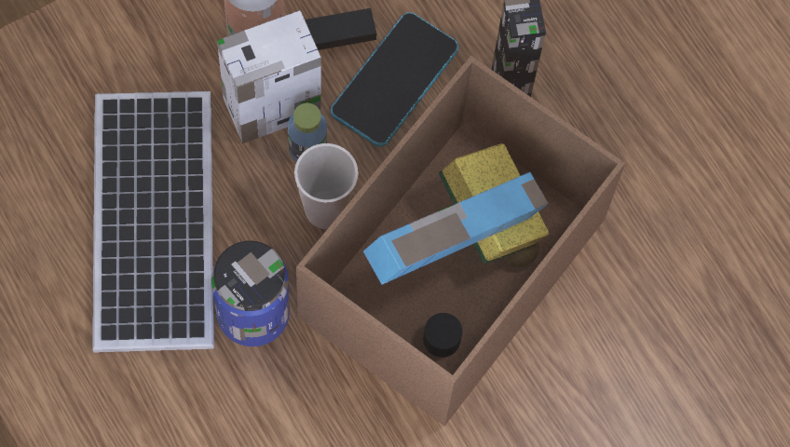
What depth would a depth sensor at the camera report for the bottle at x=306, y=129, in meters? 2.25 metres
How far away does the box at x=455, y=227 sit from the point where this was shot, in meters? 2.12 metres
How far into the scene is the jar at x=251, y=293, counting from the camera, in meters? 2.14 metres
